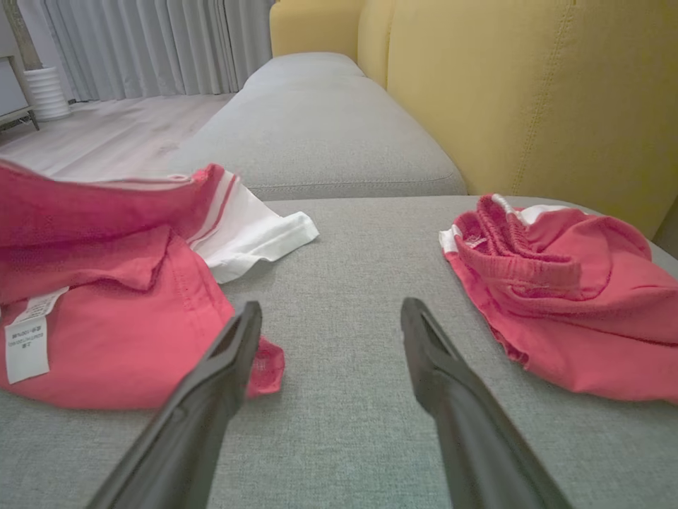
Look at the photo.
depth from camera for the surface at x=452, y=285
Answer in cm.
26.3 cm
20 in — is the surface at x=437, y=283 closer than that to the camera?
Yes
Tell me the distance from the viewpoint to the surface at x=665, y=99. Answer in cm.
47.3 cm
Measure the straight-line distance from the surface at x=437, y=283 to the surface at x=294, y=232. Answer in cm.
12.8 cm
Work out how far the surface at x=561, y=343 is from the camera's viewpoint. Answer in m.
0.197 m
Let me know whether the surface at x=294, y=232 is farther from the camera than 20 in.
No
